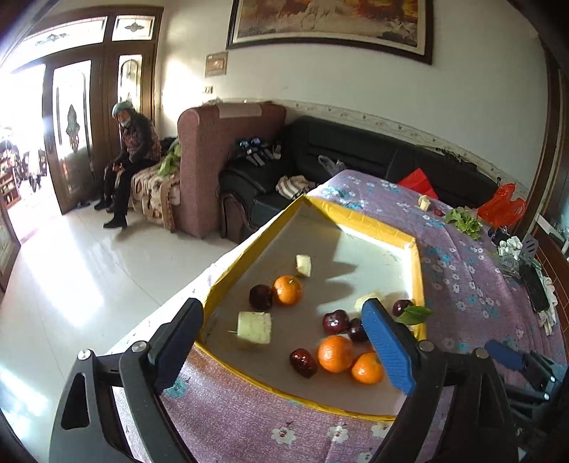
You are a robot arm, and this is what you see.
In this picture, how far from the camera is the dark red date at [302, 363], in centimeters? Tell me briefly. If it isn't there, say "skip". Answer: 18 cm, roughly.
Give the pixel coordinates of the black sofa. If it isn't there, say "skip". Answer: [355, 150]
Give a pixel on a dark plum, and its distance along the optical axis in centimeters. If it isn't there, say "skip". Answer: [260, 296], 23 cm
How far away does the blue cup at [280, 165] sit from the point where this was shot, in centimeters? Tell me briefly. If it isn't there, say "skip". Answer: skip
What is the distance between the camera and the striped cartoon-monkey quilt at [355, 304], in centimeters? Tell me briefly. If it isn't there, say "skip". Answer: skip
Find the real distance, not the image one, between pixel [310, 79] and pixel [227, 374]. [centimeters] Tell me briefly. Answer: Around 199 cm.
